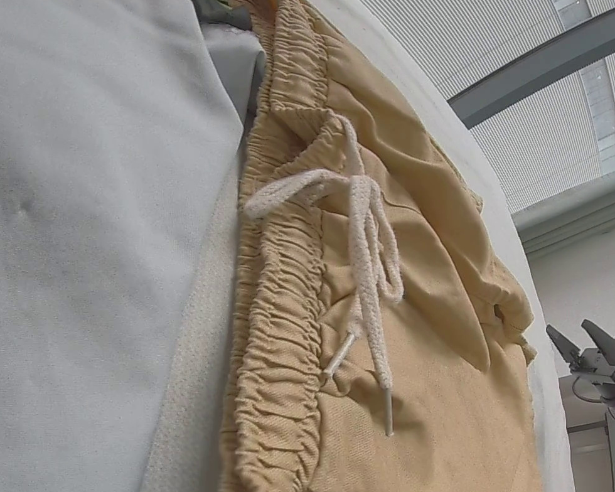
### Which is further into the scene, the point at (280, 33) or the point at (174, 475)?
the point at (280, 33)

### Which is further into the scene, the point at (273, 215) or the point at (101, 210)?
the point at (273, 215)

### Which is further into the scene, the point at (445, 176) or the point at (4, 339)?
the point at (445, 176)

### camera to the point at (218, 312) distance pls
0.103 metres

